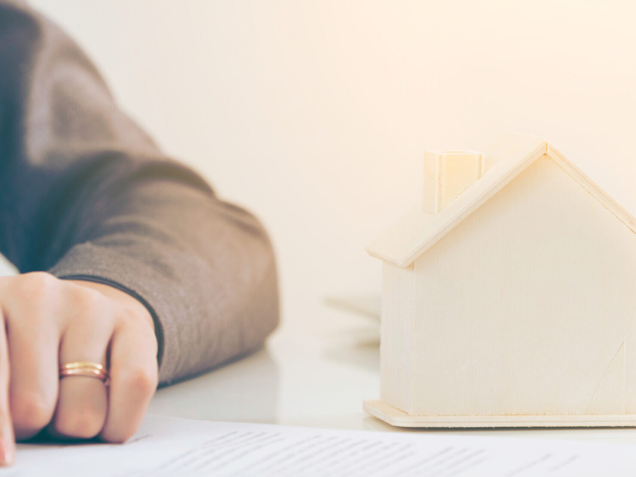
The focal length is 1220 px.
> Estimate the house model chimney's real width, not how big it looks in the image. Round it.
1 inch
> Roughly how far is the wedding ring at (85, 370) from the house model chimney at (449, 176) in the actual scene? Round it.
7 inches
